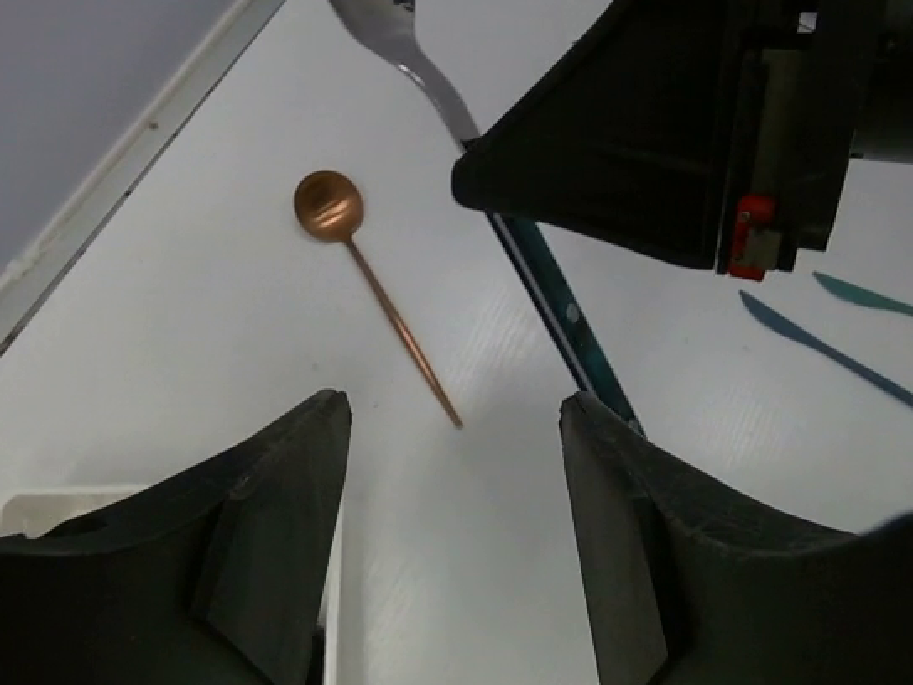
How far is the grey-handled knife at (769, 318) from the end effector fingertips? ~410 millimeters
